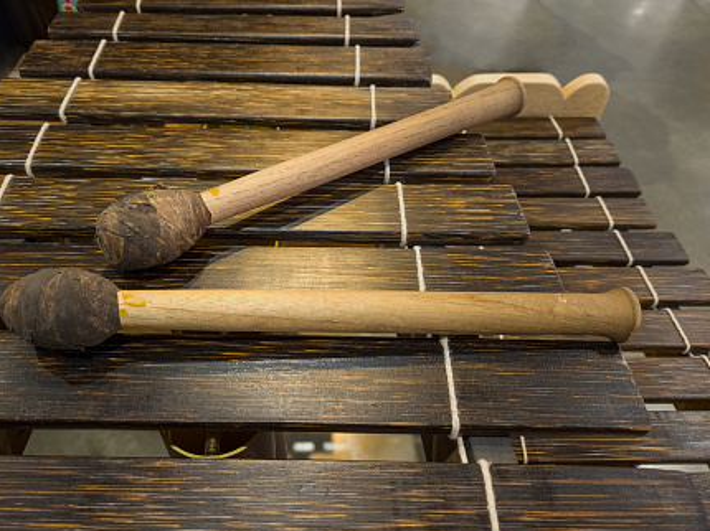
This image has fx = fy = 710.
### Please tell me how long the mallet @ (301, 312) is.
approximately 29.7 centimetres

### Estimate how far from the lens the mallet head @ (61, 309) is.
approximately 32.0 centimetres

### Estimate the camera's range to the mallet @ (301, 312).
approximately 33.4 centimetres

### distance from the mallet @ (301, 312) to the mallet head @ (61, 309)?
approximately 10.8 centimetres

